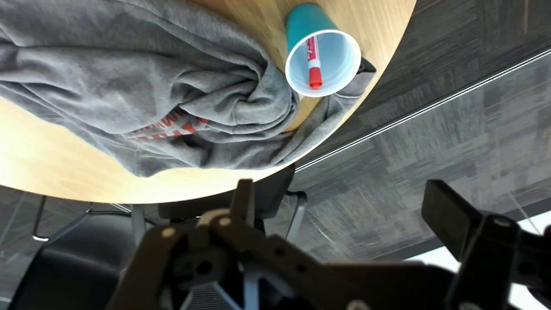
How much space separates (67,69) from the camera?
419 millimetres

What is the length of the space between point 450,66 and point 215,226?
1651 millimetres

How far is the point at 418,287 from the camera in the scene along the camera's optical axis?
8.6 centimetres

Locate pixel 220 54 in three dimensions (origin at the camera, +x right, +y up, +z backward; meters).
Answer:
(-0.079, 0.140, -0.438)

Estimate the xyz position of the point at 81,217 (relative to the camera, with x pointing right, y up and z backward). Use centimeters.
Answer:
(-79.4, -25.0, -128.0)

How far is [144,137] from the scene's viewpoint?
51.5 cm

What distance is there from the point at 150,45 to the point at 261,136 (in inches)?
8.84

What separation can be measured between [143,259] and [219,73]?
380 mm

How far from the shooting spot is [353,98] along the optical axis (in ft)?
1.741

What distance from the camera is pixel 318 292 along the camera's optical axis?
7.4cm

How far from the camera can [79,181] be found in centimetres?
66.1

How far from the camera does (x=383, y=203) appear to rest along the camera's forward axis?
7.789 feet

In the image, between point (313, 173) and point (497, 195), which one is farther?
point (497, 195)

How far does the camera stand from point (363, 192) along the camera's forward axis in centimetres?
223.8

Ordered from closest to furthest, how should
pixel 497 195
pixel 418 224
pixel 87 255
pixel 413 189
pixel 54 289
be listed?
pixel 54 289 → pixel 87 255 → pixel 413 189 → pixel 497 195 → pixel 418 224

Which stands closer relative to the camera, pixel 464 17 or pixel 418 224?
pixel 464 17

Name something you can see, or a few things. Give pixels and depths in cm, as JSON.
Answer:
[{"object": "red-capped marker", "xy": [314, 64], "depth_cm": 42.9}]

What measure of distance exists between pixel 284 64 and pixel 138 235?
85.9cm
